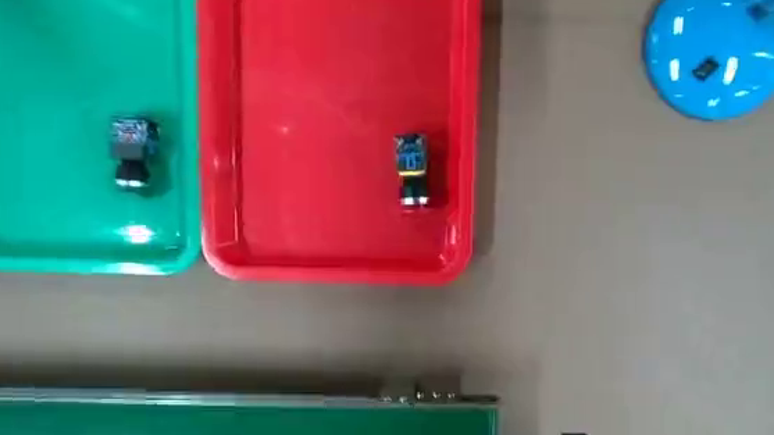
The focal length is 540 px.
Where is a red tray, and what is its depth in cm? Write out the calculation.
Pixel: (341, 31)
Edges: (202, 101), (477, 104)
Apparent size = √((477 − 202)² + (104 − 101)²) = 275 px
Actual size ≈ 26.1 cm
Depth = focal length × actual size ÷ apparent size = 540 × 26.1 ÷ 275 = 51.3 cm
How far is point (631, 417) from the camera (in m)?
0.566
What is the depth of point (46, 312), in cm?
56.4
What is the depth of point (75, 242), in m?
0.553
